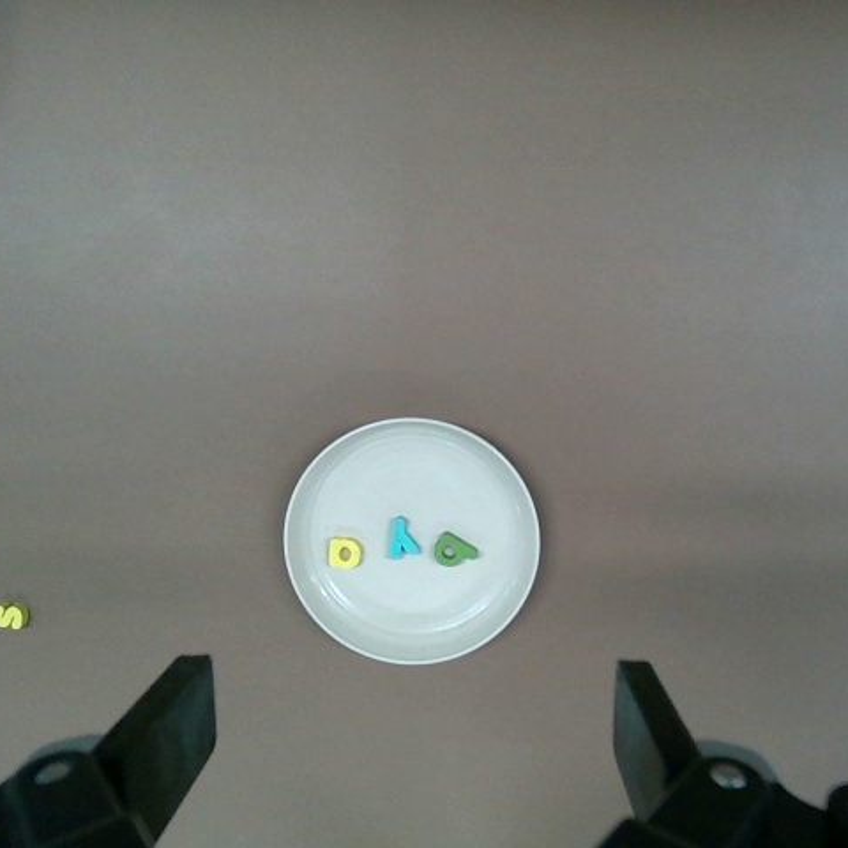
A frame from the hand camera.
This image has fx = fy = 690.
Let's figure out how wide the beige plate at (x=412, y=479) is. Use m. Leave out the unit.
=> 0.201
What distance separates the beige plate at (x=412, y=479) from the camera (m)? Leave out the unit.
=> 0.543
